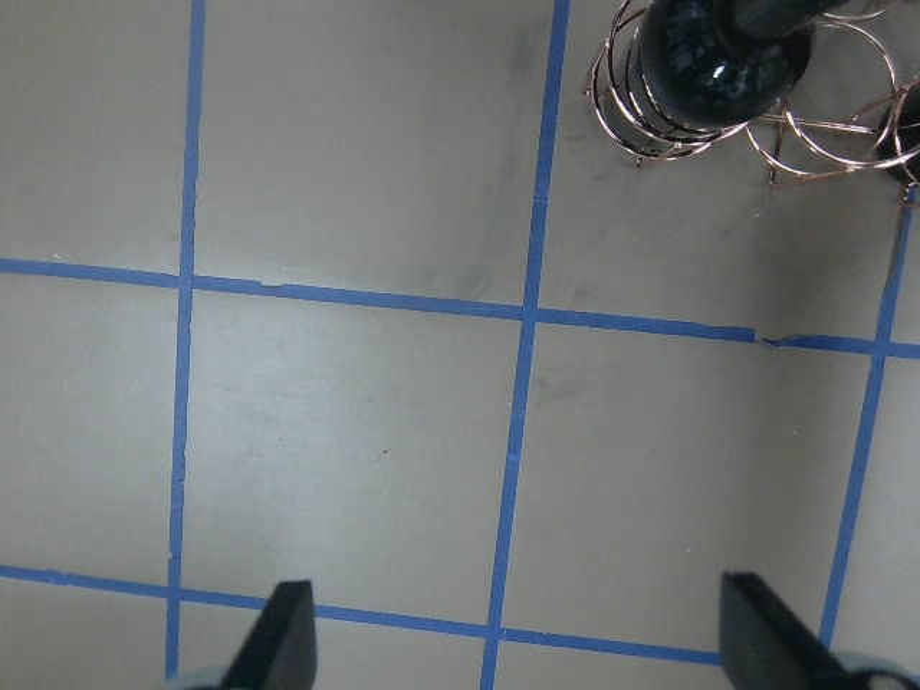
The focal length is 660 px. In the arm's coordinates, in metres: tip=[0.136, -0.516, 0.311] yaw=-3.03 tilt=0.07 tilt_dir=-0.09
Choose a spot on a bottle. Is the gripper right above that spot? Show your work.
Bottle: pixel (716, 61)
Going straight down, the gripper lands at: (514, 393)
Error right in the picture: about 0.083 m
Error up in the picture: about 0.164 m
Picture right, in the arm's axes = (cos(yaw), sin(yaw)) = (cos(-3.03), sin(-3.03)) = (-0.994, -0.111)
Picture up, in the arm's axes = (-sin(yaw), cos(yaw)) = (0.111, -0.994)
Move = error right * picture right + error up * picture up = 0.083 * (-0.994, -0.111) + 0.164 * (0.111, -0.994) = (-0.064, -0.172) m
New position = tip + move = (0.136, -0.516) + (-0.064, -0.172) = (0.072, -0.688) m
Length of the move = sqrt((-0.064)^2 + (-0.172)^2) = 0.184 m
Lined up (within 0.02 m)? 0.184 >= 0.02, so no
